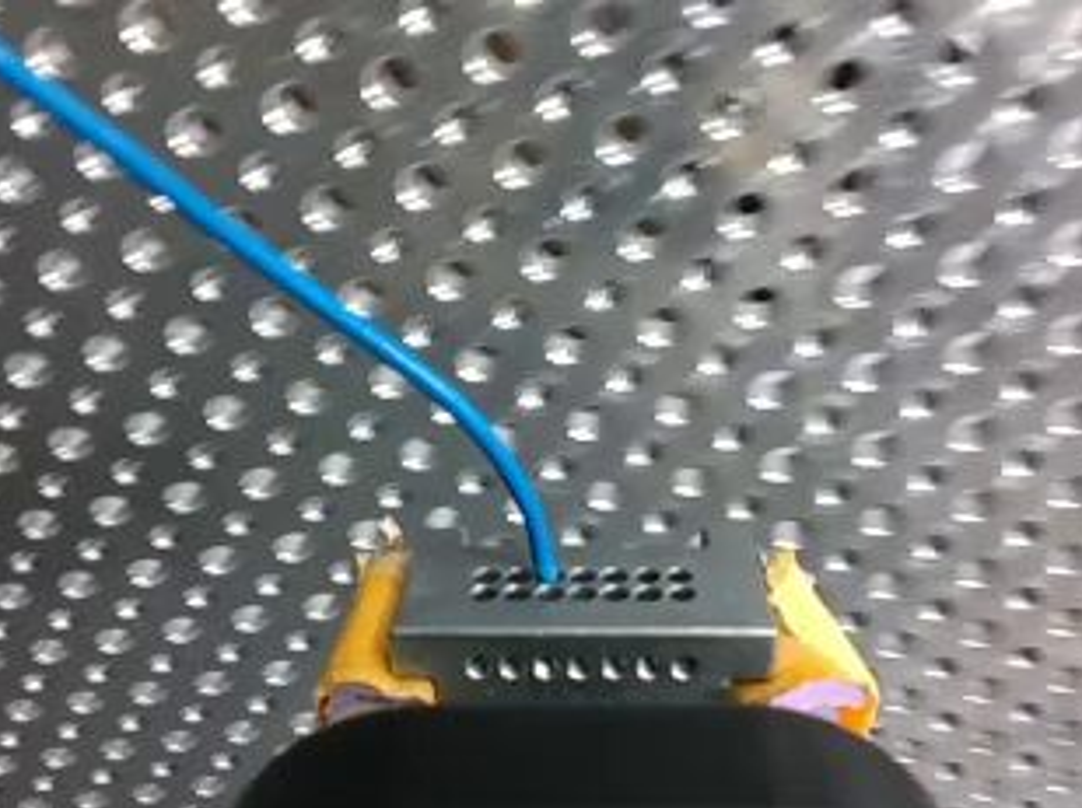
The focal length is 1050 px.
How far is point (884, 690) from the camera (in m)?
0.28
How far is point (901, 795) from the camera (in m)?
0.08
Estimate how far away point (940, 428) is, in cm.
23.0
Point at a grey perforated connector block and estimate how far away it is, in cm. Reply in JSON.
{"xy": [642, 634], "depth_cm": 11.0}
